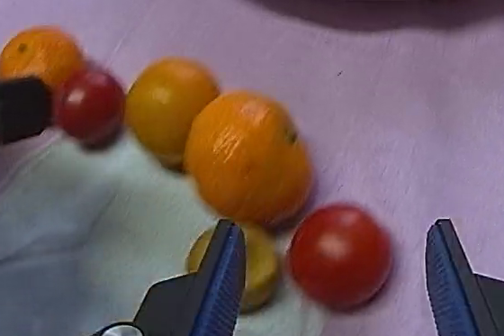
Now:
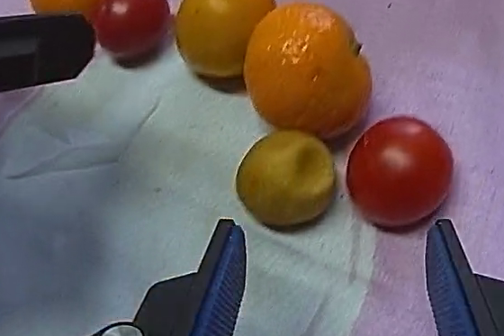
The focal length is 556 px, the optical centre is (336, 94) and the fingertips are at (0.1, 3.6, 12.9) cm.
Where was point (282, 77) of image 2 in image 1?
[216, 176]
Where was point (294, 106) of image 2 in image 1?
[231, 201]
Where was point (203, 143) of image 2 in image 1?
[160, 227]
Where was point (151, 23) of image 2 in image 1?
[106, 110]
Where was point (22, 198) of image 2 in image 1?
[1, 285]
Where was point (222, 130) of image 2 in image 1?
[177, 213]
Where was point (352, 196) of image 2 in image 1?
[296, 281]
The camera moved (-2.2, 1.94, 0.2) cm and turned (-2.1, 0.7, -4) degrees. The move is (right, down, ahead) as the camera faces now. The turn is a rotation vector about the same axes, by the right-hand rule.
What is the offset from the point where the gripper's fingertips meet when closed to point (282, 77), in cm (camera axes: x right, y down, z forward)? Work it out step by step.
In image 1: (216, 176)
Lens distortion: small
With the camera's turn undone = (216, 176) rotated by (2.1, -0.7, 4) degrees = (205, 147)
Parallax in x = 205 - 282 = -77 px
Pixels from centre = 205 - 336 = -131 px
Depth = (focal length * move right - pixels from centre * move ahead) / parallax = (556 * (-2.2) - (-131) * 0.2) / (-77) = (-1223.2 - (-26.2)) / (-77) = -1197 / (-77) = 15.5 cm
Right of the camera = (x - centre x) * depth / focal length = (282 - 336) * 15.5 / 556 = -1.5 cm
Down from the camera = (y - centre y) * depth / focal length = (77 - 94) * 15.5 / 556 = -0.5 cm
Offset = (right, down, depth) - fingertips = (-1.5, -0.5, 15.5) - (0.1, 3.6, 12.9) = (-1.6, -4.1, 2.6) cm
Is that point where the fingertips would close? no
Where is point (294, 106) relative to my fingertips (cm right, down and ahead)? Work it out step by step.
In image 1: (231, 201)
Lens distortion: small
With the camera's turn undone = (231, 201) rotated by (2.1, -0.7, 4) degrees = (218, 172)
Parallax in x = 218 - 294 = -76 px
Pixels from centre = 218 - 336 = -118 px
Depth = (focal length * move right - pixels from centre * move ahead) / parallax = (556 * (-2.2) - (-118) * 0.2) / (-76) = (-1223.2 - (-23.6)) / (-76) = -1199.6 / (-76) = 15.8 cm
Right of the camera = (x - centre x) * depth / focal length = (294 - 336) * 15.8 / 556 = -1.2 cm
Down from the camera = (y - centre y) * depth / focal length = (106 - 94) * 15.8 / 556 = 0.3 cm
Offset = (right, down, depth) - fingertips = (-1.2, 0.3, 15.8) - (0.1, 3.6, 12.9) = (-1.3, -3.3, 2.9) cm
Is that point where the fingertips would close? no
